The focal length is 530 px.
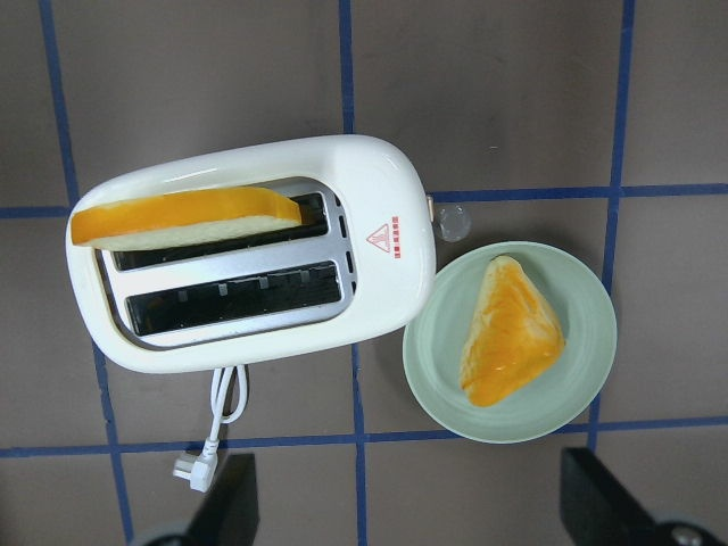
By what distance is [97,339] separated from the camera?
0.326 metres

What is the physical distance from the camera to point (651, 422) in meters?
0.539

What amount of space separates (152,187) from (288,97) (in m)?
0.182

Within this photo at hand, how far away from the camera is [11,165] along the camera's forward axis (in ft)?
1.500

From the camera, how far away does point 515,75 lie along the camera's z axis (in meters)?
0.451

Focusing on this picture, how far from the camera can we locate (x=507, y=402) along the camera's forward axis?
0.521m

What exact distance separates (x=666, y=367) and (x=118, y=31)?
587 mm

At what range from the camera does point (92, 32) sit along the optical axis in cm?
43.2

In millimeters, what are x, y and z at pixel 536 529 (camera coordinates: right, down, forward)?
(182, 276, 567)

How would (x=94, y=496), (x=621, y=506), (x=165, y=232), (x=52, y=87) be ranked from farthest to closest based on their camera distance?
(x=94, y=496) → (x=52, y=87) → (x=165, y=232) → (x=621, y=506)

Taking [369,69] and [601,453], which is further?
[601,453]

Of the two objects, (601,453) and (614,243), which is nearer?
(614,243)

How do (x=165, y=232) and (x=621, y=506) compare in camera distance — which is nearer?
(x=621, y=506)

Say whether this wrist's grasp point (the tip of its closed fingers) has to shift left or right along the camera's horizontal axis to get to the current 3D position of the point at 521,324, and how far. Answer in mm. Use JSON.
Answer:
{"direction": "right", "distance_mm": 122}

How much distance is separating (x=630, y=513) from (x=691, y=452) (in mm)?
539

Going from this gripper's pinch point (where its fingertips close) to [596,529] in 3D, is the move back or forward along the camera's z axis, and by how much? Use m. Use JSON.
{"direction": "back", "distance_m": 0.036}

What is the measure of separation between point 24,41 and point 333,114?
0.854 feet

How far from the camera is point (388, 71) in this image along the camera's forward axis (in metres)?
0.447

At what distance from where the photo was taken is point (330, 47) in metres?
0.441

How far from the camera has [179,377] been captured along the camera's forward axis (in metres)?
0.513

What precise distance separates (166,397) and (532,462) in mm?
376

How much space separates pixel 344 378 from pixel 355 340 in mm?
194

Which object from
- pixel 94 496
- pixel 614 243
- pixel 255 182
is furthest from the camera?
pixel 94 496

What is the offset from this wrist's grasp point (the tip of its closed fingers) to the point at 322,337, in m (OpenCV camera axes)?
(-0.039, -0.018, 0.167)

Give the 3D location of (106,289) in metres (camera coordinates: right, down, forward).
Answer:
(-0.158, 0.010, 0.322)

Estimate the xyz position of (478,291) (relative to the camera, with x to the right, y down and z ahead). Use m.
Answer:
(0.105, 0.018, 0.495)

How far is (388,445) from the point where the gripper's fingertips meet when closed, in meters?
0.394
